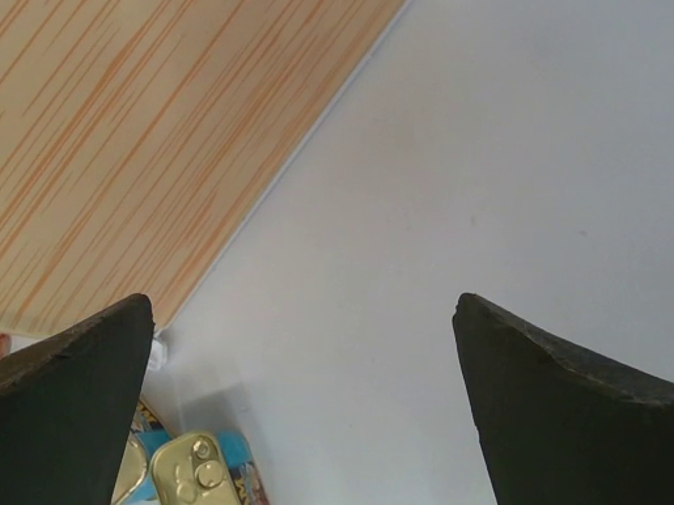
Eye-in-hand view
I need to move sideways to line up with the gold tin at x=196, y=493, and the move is 7.1 centimeters left.
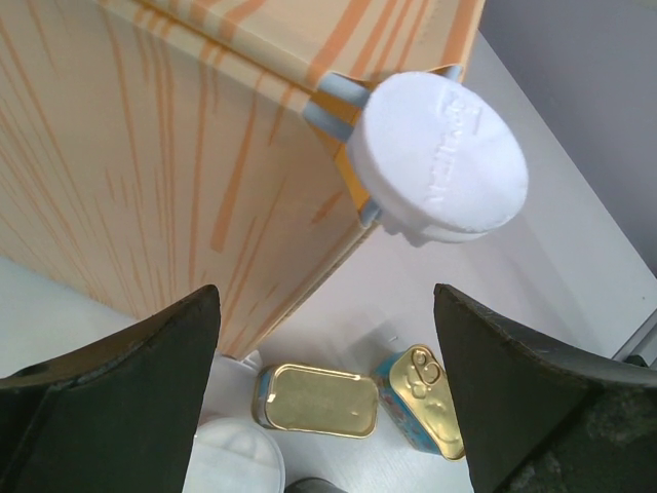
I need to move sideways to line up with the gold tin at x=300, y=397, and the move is 2.3 centimeters left.
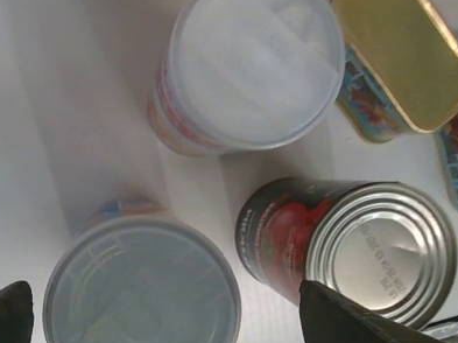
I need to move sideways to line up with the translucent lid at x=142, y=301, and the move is 0.7 centimeters left.
